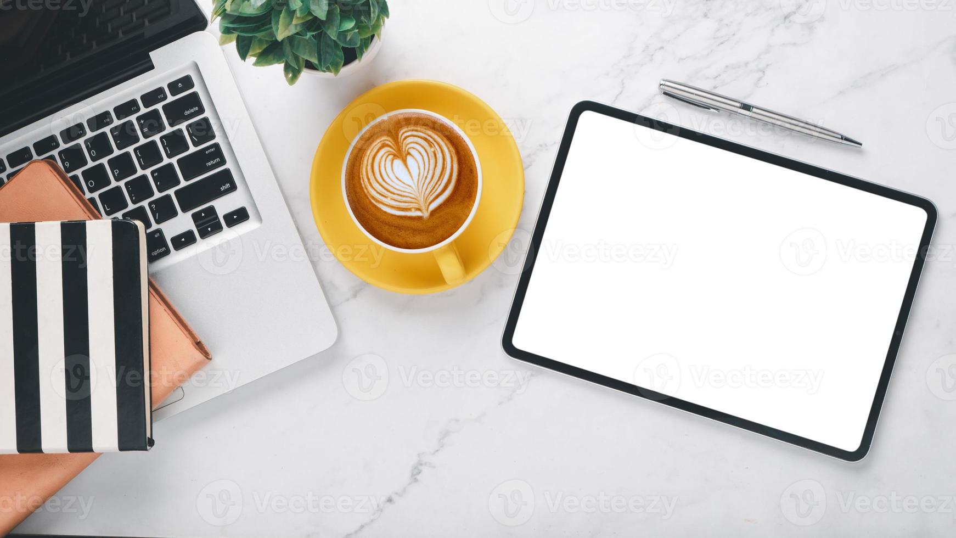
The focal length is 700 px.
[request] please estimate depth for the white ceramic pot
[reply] 441 mm
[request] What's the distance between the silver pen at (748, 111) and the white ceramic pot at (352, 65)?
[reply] 267 mm
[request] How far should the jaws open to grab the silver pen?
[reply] 8 mm
